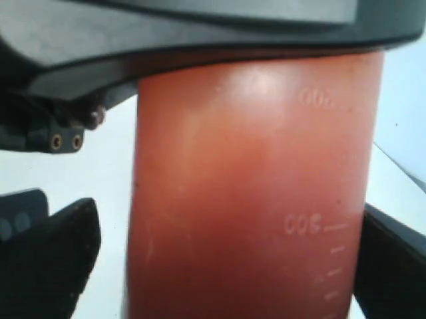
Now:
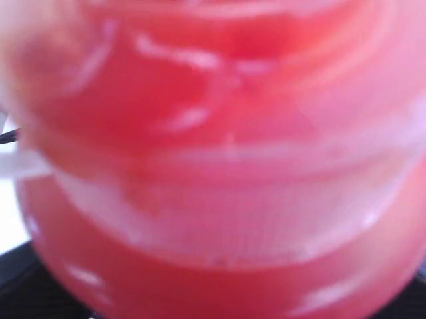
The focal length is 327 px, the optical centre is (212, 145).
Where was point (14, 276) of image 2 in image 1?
on the gripper
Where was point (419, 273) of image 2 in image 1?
on the gripper
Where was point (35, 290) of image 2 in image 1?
on the gripper
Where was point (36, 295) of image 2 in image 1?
on the gripper
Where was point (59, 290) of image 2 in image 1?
on the gripper
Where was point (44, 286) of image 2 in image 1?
on the gripper
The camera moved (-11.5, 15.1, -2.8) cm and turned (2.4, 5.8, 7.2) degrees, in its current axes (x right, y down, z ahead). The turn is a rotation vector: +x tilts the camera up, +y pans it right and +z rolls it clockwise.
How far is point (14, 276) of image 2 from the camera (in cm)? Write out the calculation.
In image 1: it moves with the camera, so can't triangulate
Depth by eye ≈ 6.5 cm
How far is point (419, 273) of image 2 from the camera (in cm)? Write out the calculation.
In image 1: it moves with the camera, so can't triangulate
Depth by eye ≈ 6.6 cm
